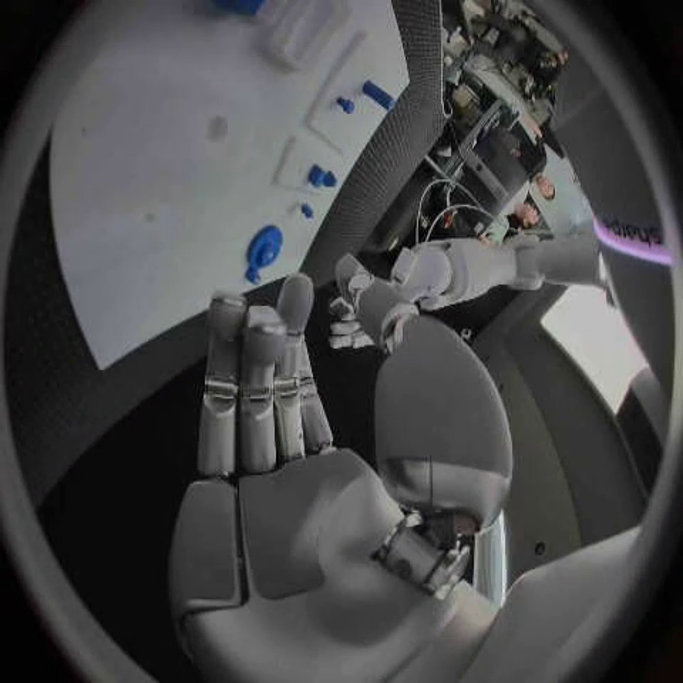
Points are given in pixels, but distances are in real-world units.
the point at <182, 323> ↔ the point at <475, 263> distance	20 inches
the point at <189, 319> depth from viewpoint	9 inches
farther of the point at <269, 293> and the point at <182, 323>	The point at <269, 293>
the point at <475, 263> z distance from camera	12 inches
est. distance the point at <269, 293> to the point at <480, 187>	52 inches
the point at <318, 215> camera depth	13 inches
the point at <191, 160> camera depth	4 inches
